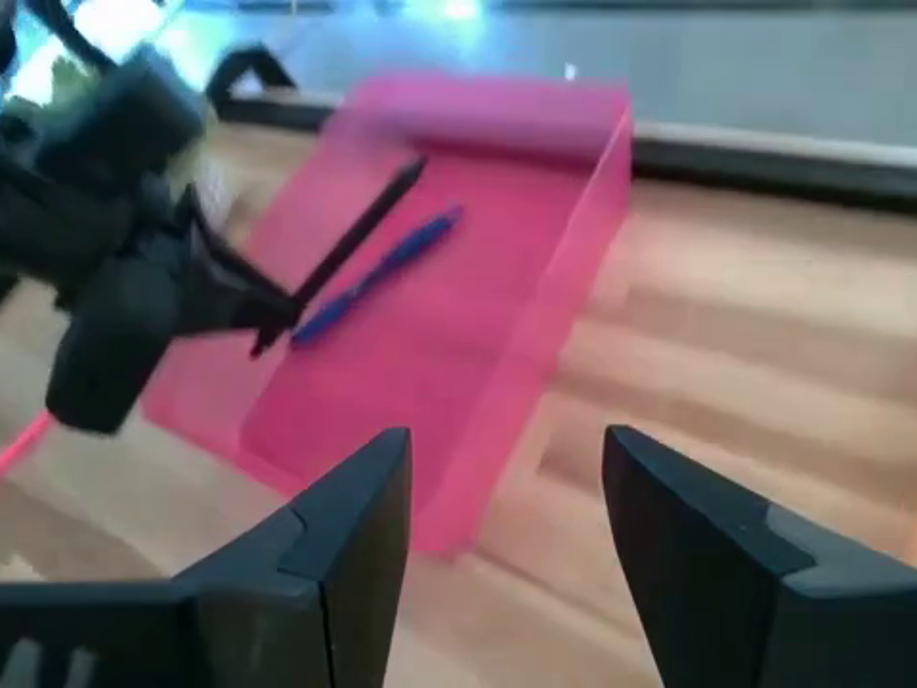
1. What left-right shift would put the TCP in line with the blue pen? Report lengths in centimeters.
left by 4.0 cm
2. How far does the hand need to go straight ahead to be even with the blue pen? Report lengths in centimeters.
approximately 29.5 cm
